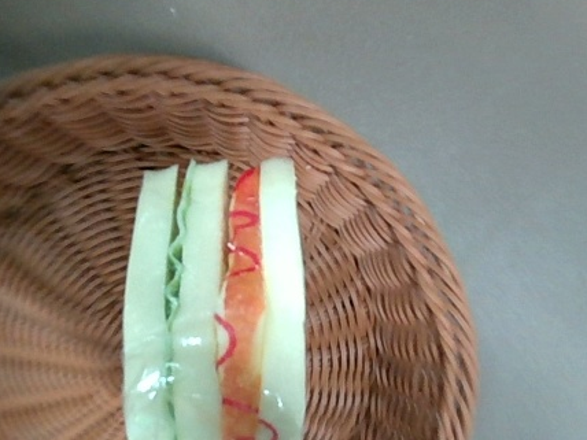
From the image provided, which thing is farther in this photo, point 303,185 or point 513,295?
point 513,295

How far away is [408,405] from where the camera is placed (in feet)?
0.838

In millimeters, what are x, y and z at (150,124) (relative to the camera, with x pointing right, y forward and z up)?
(-64, 238, 42)

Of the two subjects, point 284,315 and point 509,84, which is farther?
point 509,84

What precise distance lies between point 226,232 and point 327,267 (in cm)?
13.3

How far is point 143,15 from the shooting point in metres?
0.261

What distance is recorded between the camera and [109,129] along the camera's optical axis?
9.55 inches

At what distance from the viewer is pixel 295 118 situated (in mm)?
221

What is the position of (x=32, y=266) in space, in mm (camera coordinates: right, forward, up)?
(-131, 264, -24)

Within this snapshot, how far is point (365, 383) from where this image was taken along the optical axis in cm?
27.6

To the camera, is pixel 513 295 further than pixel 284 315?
Yes

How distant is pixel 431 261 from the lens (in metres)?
0.226

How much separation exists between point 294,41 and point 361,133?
0.055 metres

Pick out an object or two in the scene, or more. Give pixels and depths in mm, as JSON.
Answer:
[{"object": "sandwich", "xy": [213, 352], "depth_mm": 124}]

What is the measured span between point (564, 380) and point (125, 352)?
26.2cm

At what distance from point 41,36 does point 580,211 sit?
28.7 cm

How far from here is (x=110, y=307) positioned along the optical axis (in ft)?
0.877

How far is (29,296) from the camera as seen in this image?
266mm
